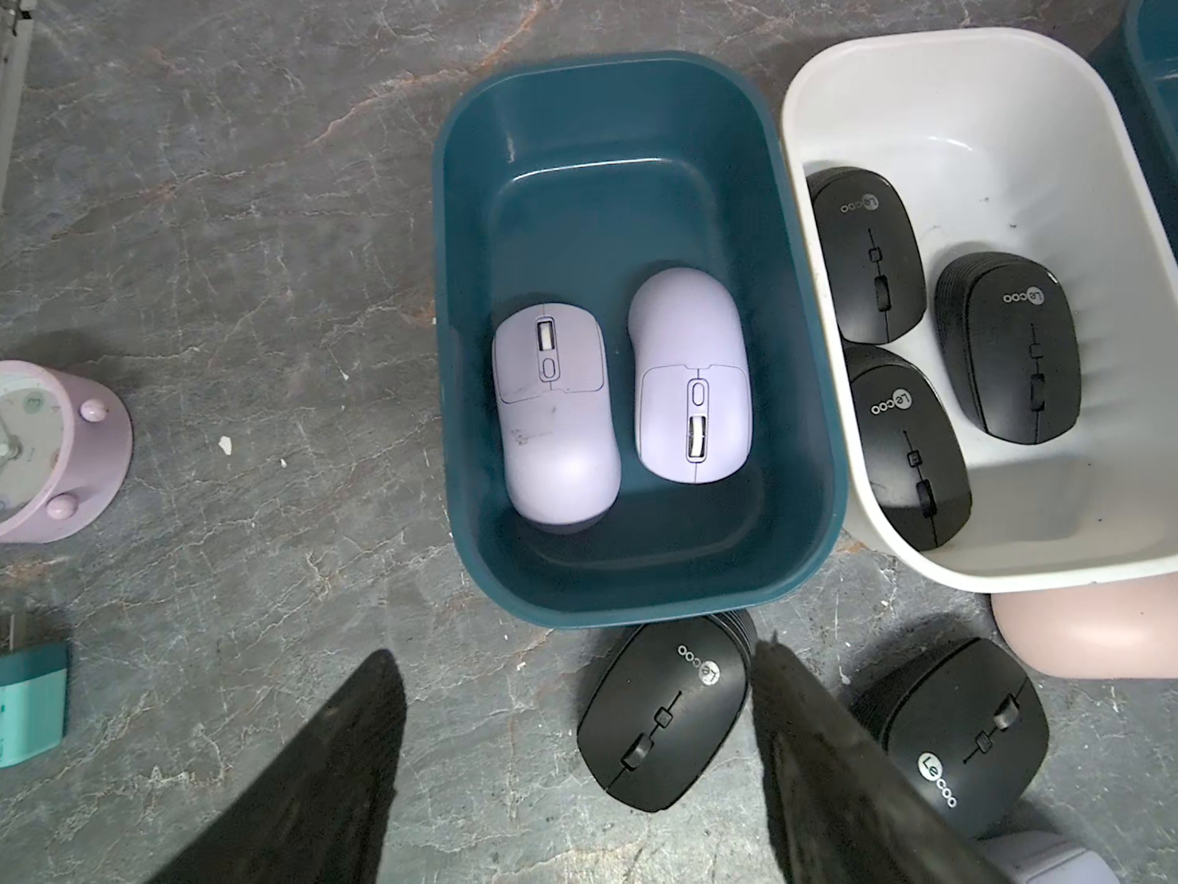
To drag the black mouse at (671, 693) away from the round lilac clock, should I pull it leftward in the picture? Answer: no
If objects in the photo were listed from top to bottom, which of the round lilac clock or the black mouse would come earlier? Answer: the round lilac clock
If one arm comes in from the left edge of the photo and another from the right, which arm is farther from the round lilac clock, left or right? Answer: right
